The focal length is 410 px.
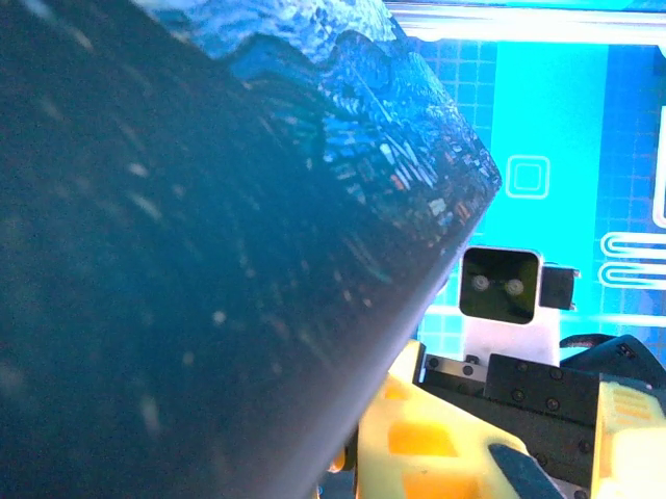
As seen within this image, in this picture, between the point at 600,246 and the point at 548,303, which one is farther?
the point at 600,246

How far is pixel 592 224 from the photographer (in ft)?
2.33

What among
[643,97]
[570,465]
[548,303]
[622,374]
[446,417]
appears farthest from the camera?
[643,97]

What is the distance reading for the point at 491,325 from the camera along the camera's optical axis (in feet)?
0.76

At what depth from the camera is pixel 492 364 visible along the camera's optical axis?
21.7cm

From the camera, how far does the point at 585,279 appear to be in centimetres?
71.3

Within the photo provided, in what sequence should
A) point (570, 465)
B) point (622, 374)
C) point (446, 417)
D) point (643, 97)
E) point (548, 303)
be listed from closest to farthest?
point (446, 417), point (570, 465), point (548, 303), point (622, 374), point (643, 97)

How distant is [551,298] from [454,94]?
23.08 inches

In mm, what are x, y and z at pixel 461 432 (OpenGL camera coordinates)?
(21, -30, -65)

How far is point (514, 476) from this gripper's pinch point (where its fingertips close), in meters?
0.05

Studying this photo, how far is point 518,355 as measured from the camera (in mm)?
225

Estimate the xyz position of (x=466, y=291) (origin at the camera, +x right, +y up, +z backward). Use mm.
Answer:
(76, -24, -230)

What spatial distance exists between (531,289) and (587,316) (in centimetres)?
61.3

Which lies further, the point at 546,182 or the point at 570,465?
the point at 546,182

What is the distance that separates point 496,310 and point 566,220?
0.59 metres

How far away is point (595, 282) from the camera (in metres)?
0.71

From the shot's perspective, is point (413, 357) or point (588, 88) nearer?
point (413, 357)

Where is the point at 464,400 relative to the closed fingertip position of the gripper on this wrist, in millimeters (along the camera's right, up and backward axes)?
(71, -49, -128)

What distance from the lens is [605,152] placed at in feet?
2.31

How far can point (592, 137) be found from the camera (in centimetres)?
70.4

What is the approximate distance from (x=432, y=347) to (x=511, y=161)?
359 millimetres

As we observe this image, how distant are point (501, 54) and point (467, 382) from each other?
668mm

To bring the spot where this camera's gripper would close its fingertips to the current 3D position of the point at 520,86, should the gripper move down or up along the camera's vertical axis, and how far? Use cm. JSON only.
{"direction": "up", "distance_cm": 31.9}

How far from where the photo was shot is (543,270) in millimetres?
217

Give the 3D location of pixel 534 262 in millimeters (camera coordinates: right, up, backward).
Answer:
(110, -7, -221)

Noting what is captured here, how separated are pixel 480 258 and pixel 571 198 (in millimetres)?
592

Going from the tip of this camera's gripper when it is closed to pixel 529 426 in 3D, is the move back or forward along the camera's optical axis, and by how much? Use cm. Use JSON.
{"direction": "forward", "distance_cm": 10.9}
